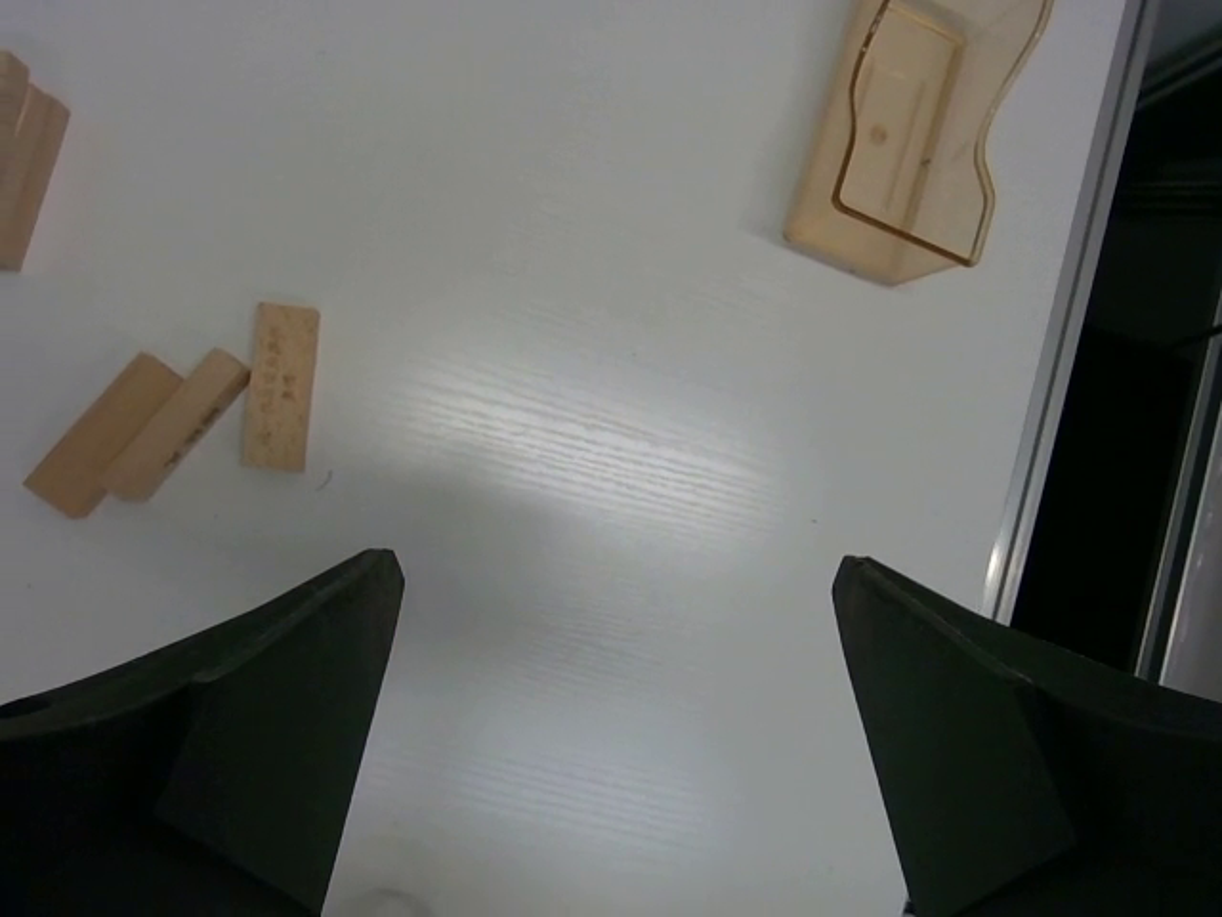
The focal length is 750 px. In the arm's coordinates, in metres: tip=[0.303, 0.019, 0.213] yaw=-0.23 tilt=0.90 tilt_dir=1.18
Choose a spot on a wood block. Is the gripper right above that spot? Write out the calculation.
Wood block: pixel (65, 478)
Going straight down, the gripper lands at: (522, 523)
Offset right in the image: about -0.196 m
Offset up in the image: about 0.023 m
Image right, in the arm's axes = (cos(yaw), sin(yaw)) = (cos(-0.23), sin(-0.23)) = (0.974, -0.228)
Image up, in the arm's axes = (-sin(yaw), cos(yaw)) = (0.228, 0.974)
Move = offset right * image right + offset up * image up = -0.196 * (0.974, -0.228) + 0.023 * (0.228, 0.974) = (-0.186, 0.067) m
Target = tip + move = (0.303, 0.019) + (-0.186, 0.067) = (0.117, 0.086) m
Distance to move = sqrt((-0.186)^2 + 0.067^2) = 0.198 m
Lined up (within 0.02 m)? 0.198 >= 0.02, so no
